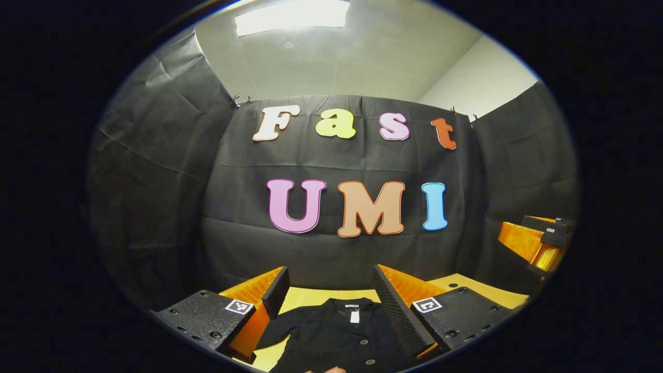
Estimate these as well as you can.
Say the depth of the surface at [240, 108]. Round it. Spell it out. ninety-five centimetres
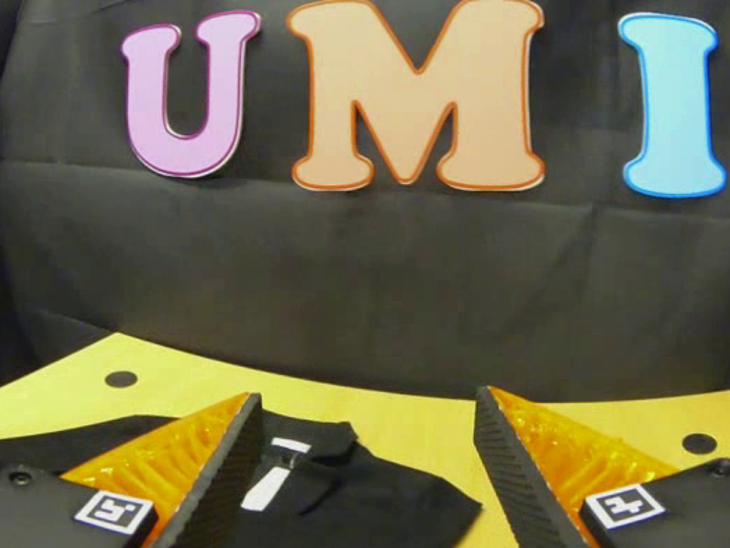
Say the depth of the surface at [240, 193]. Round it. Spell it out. sixty-eight centimetres
